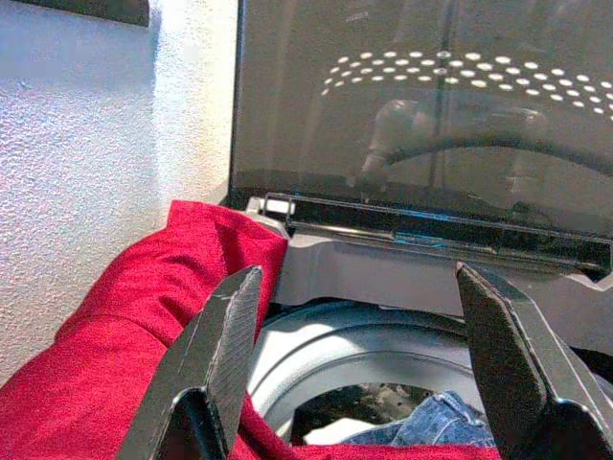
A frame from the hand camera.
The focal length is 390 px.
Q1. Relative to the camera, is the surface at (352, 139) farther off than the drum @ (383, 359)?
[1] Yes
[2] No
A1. 2

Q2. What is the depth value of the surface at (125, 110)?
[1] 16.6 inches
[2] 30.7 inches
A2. 1

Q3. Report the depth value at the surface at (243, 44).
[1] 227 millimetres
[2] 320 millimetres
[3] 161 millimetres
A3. 2

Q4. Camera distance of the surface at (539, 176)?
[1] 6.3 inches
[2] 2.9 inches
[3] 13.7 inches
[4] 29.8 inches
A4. 3

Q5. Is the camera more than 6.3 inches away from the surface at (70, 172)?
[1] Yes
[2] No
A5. 1

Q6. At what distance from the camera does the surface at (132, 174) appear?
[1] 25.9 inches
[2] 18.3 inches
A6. 2

